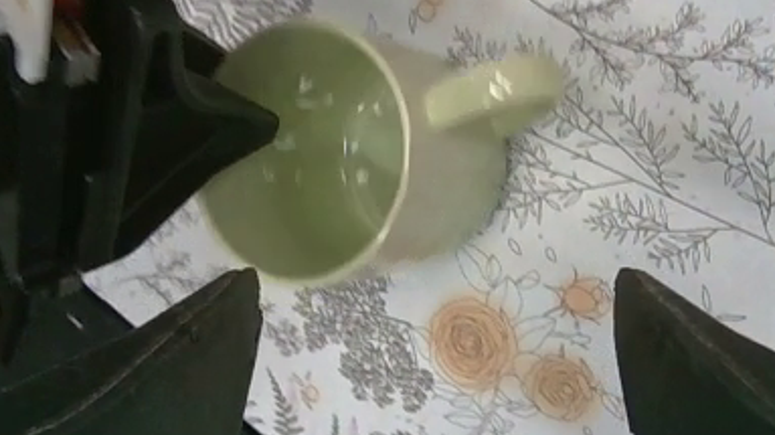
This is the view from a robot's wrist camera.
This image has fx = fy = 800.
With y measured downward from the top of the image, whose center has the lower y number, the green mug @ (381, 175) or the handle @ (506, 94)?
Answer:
The handle.
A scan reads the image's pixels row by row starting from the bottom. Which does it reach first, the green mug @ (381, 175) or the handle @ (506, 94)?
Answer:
The green mug.
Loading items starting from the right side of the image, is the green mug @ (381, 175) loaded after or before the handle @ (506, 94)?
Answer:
After.
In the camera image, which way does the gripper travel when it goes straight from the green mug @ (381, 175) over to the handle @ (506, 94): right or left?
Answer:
Right.
